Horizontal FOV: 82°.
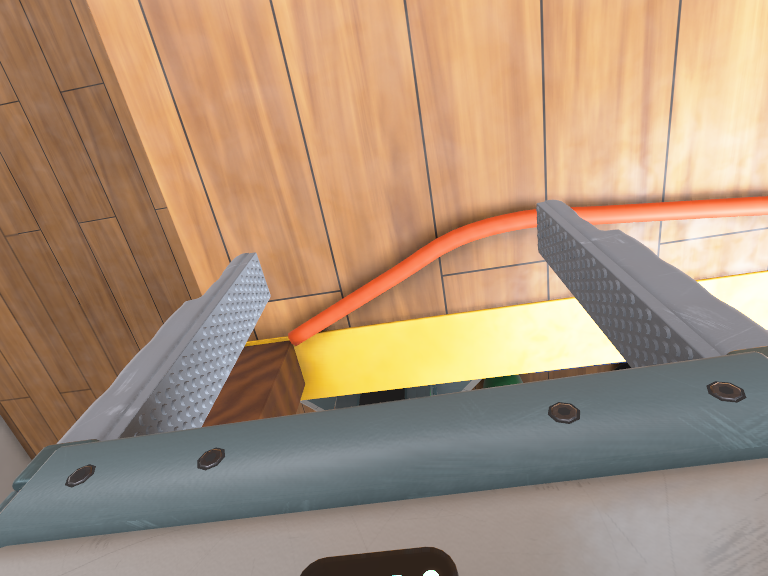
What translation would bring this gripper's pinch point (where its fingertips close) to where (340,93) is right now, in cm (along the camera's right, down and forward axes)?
(-4.9, -17.4, 22.8)

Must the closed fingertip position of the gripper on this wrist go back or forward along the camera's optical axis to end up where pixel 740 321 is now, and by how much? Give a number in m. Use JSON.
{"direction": "back", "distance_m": 0.110}

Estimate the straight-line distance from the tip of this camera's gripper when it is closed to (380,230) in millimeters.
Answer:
290

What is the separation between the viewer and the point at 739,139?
44.0 centimetres

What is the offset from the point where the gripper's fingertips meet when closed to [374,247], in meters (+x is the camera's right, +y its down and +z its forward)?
(-0.017, -0.029, 0.295)

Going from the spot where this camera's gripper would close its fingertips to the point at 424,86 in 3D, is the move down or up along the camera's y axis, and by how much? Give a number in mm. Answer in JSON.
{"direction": "up", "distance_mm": 178}

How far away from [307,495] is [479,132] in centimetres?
43.8

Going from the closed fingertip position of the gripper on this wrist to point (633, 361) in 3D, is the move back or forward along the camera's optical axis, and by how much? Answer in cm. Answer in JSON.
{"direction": "back", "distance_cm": 8.5}

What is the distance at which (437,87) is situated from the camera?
43.0 centimetres

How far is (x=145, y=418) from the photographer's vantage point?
0.11 meters

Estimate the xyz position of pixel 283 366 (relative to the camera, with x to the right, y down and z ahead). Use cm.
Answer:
(-11.6, 9.1, 51.2)

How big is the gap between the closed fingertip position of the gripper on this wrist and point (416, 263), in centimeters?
28.3

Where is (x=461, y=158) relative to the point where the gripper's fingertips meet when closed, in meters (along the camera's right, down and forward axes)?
(0.074, -0.117, 0.250)

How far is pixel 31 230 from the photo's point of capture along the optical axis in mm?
1306

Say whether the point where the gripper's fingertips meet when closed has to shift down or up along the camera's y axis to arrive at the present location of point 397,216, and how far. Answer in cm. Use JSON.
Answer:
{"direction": "up", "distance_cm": 6.1}

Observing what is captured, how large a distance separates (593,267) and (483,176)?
0.34m

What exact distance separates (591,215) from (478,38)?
0.679 ft

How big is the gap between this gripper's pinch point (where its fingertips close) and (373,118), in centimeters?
28.2

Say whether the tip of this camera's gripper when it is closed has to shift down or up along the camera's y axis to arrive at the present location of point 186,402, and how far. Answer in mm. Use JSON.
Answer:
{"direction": "down", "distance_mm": 51}

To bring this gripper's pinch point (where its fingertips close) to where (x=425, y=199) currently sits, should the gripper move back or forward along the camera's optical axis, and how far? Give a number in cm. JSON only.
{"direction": "forward", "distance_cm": 27.0}
